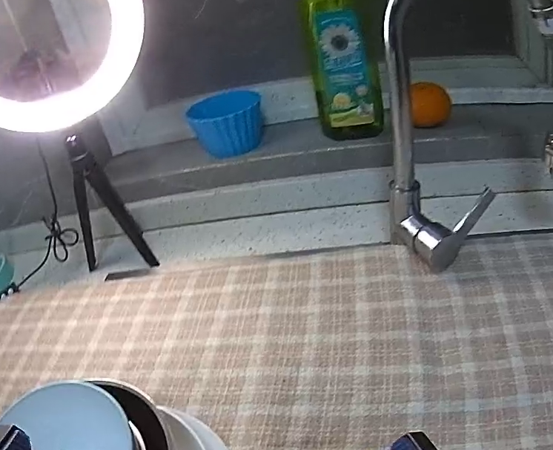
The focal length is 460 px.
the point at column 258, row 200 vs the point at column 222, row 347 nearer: The point at column 222, row 347.
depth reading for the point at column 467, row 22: 26.1 inches.
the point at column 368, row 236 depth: 23.3 inches.
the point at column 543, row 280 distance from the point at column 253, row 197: 15.9 inches.
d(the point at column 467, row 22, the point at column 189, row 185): 20.8 inches.
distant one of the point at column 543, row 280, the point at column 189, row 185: The point at column 189, row 185.
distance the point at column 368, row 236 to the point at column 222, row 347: 10.1 inches.
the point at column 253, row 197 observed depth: 26.1 inches.
